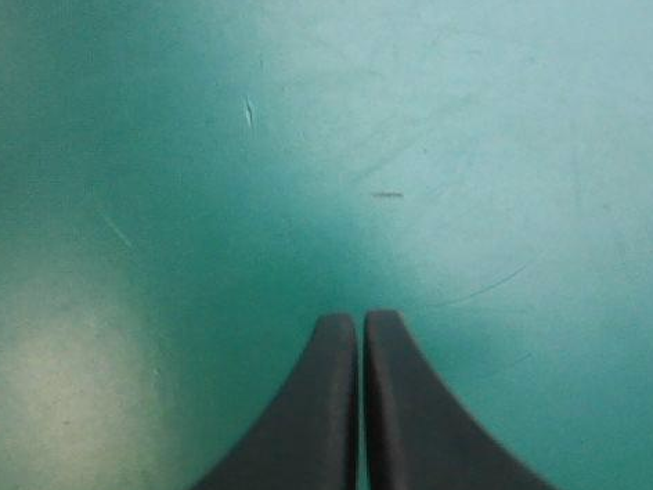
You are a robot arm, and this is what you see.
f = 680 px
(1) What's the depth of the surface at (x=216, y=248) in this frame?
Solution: 21.0 cm
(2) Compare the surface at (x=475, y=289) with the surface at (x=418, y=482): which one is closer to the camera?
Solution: the surface at (x=418, y=482)
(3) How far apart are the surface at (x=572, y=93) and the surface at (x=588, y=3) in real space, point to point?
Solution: 2.9 cm
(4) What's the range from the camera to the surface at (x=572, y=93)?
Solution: 20.8 cm
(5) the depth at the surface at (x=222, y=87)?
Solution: 21.0 cm
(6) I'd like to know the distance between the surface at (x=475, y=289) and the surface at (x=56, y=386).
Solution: 12.8 cm
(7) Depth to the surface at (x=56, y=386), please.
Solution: 21.1 cm
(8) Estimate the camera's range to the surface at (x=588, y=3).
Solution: 20.8 cm
